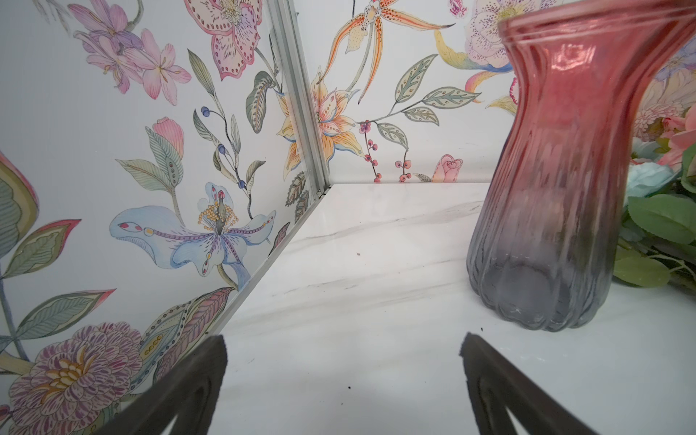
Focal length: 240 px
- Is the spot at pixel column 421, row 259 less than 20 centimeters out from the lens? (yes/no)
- no
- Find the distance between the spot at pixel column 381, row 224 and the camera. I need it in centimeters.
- The depth is 38 centimeters.
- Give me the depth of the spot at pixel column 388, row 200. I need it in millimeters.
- Looks like 437 millimeters.
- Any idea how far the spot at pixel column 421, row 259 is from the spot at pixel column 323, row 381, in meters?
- The distance is about 0.17 meters.
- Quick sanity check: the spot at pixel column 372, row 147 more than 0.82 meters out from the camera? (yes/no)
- no
